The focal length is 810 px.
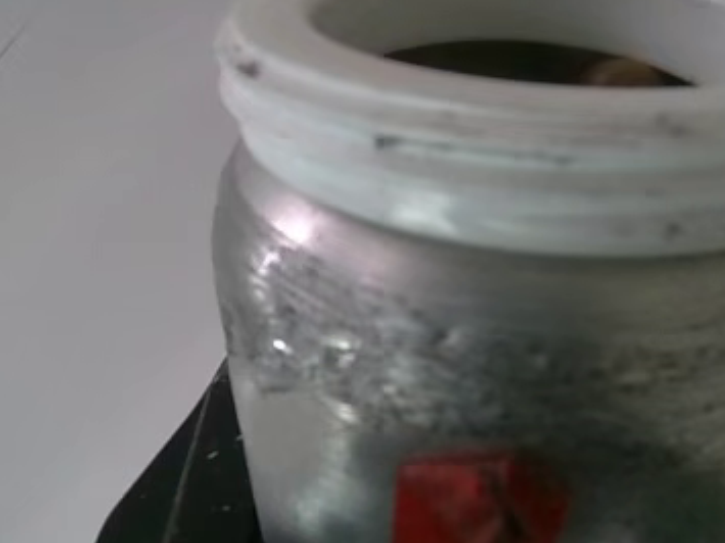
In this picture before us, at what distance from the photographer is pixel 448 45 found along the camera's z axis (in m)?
0.067

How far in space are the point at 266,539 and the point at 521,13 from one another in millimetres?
47

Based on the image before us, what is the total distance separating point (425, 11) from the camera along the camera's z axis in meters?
0.065

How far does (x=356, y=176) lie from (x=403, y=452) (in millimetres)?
19

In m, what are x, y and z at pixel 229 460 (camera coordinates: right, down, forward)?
(-0.011, 0.016, 0.069)

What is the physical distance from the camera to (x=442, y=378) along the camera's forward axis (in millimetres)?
53

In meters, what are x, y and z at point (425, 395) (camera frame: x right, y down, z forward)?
(0.004, 0.008, 0.054)

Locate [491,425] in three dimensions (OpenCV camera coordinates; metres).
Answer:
(0.009, 0.010, 0.053)

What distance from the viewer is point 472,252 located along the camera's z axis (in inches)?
2.05

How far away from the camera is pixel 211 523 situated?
6.3 cm

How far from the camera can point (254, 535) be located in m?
0.062

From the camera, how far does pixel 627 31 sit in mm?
65

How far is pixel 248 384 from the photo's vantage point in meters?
0.059

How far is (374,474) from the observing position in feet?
0.180
